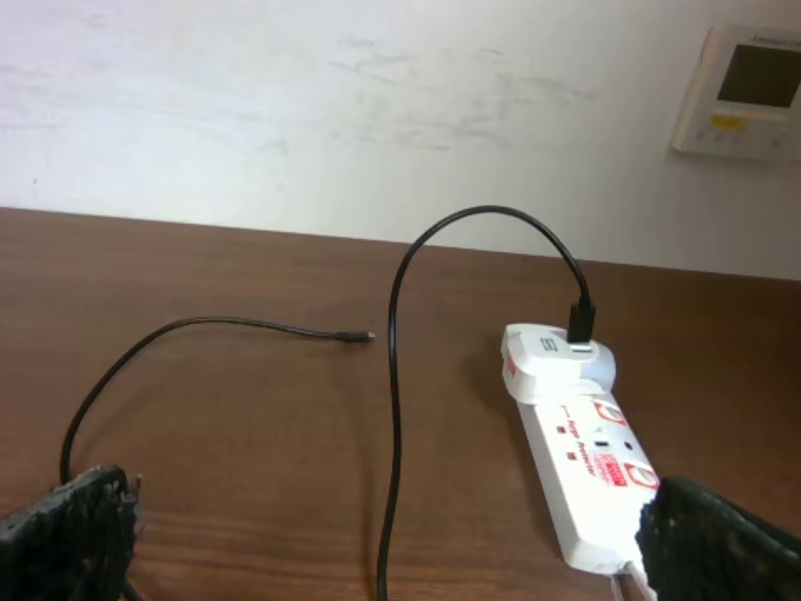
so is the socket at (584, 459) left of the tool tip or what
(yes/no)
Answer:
No.
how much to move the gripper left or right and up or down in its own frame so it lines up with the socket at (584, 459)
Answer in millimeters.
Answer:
109 mm right, then 145 mm down.
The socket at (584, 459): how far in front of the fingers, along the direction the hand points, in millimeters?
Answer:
About 177 mm.
